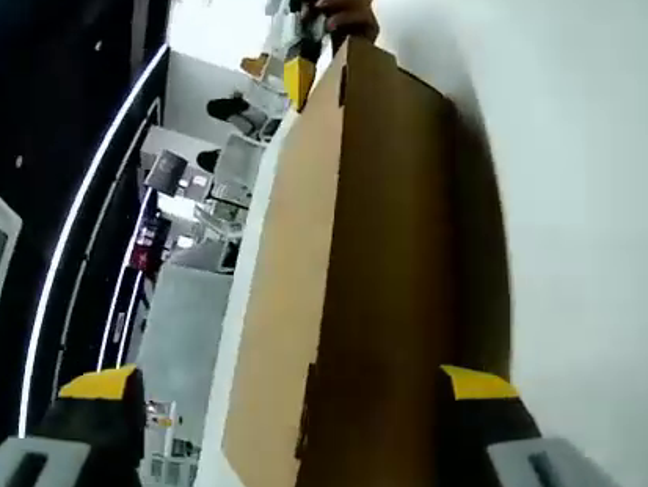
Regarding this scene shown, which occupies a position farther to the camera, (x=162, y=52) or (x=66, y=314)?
(x=162, y=52)

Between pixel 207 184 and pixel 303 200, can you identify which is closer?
pixel 303 200

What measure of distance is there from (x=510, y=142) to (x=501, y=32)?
0.102 metres

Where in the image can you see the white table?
(636, 241)

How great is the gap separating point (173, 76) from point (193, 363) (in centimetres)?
592.2

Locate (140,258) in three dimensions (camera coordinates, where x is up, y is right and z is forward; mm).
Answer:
(-174, -1925, 3097)

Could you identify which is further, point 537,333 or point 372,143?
point 372,143

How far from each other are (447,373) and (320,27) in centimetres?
32.3

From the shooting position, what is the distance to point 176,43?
4642 mm

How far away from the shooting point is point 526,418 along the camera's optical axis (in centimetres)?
7.4

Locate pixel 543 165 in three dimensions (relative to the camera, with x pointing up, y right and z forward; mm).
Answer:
(40, 123, 150)

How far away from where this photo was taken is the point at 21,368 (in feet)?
7.798

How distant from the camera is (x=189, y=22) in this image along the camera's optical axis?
169.55 inches

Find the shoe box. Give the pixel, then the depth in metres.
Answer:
(361,303), 0.150 metres

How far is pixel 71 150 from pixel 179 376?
3.288 meters

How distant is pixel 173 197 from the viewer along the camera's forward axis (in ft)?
11.212

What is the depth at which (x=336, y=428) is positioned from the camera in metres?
0.126

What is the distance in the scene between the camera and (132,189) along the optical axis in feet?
16.223

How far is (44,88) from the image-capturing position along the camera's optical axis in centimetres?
190.4
